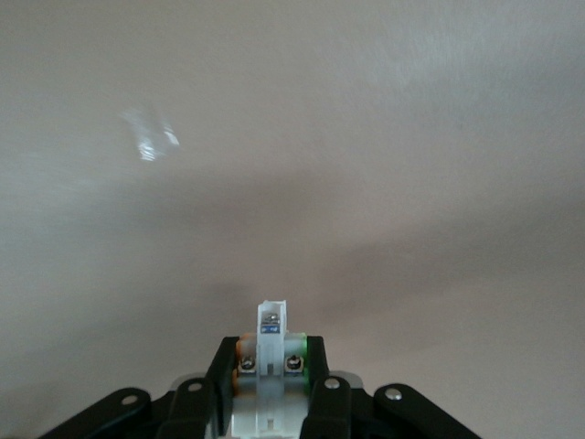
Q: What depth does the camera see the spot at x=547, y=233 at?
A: I'd estimate 217 mm.
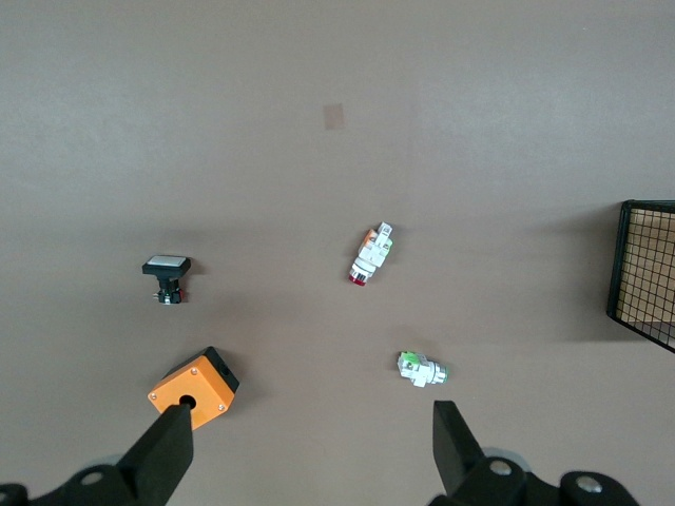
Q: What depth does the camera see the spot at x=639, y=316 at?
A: I'd estimate 499 mm.
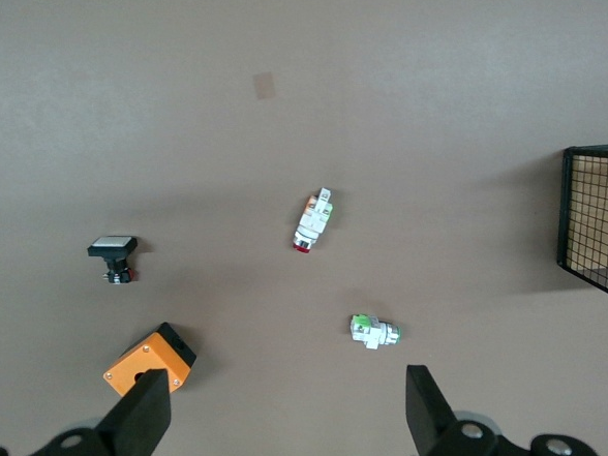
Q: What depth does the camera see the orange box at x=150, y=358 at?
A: I'd estimate 505 mm.
